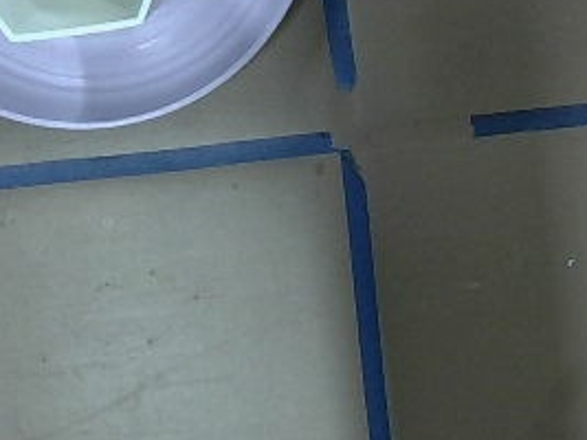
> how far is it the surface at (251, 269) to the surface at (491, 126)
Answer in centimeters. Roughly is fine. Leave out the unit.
13
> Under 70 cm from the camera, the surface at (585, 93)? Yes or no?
Yes.
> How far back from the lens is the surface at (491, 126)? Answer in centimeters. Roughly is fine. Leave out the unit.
46
